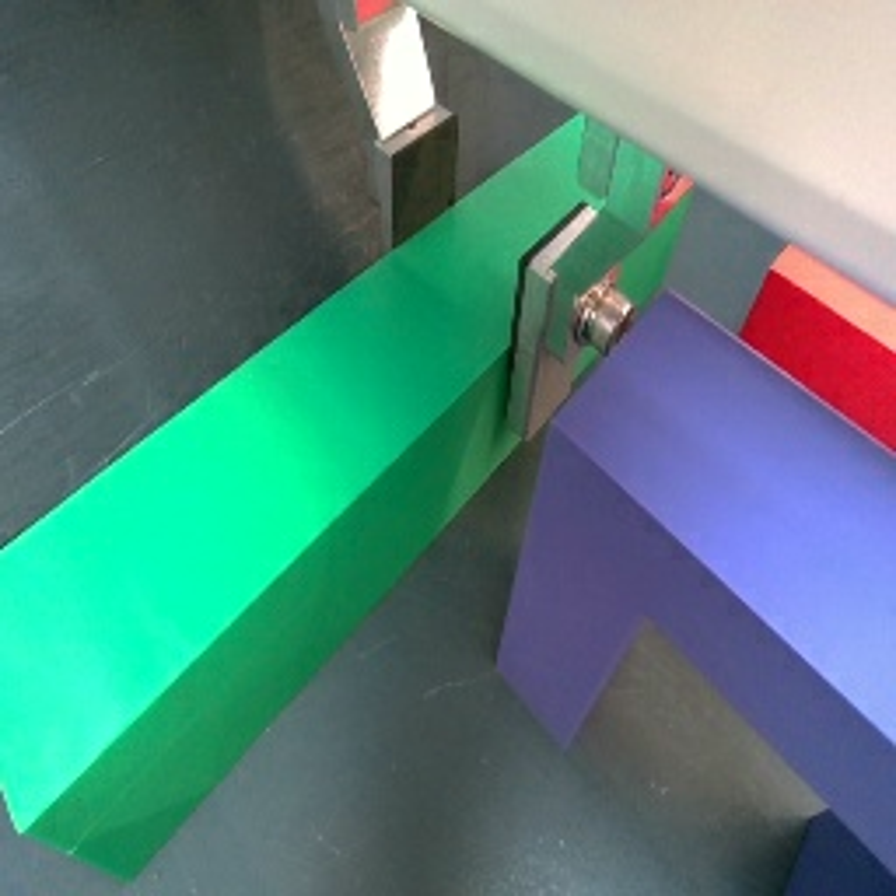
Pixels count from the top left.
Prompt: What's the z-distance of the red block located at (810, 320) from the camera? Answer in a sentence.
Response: I'd estimate 150 millimeters.

